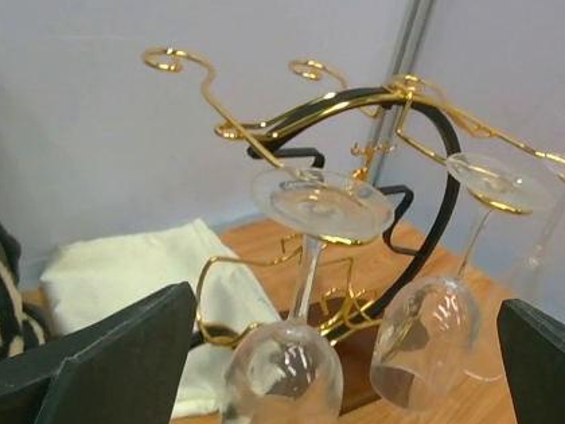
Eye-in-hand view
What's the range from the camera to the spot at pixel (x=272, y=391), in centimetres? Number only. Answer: 28.1
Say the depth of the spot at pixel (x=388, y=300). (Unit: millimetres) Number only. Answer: 538
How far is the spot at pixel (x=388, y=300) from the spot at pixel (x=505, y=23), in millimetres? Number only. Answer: 436
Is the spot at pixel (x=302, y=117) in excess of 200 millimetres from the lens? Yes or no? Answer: Yes
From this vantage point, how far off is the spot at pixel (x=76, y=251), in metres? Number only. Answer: 0.579
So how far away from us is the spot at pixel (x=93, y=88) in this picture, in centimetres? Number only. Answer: 54.2
